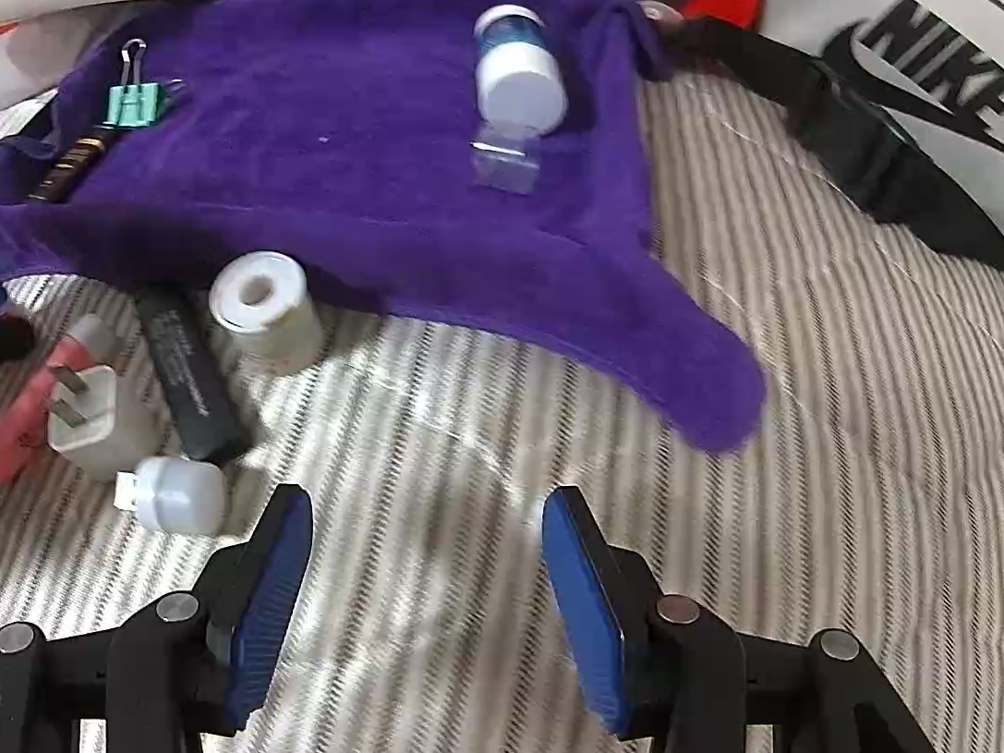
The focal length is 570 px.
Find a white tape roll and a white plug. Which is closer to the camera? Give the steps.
White tape roll: at (259, 298), depth ≈ 17.4 cm
White plug: at (100, 428), depth ≈ 15.1 cm
Compare the depths: 15.1 < 17.4
Closer: white plug
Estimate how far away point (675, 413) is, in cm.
15.6
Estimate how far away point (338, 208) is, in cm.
22.2
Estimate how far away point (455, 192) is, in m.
0.220
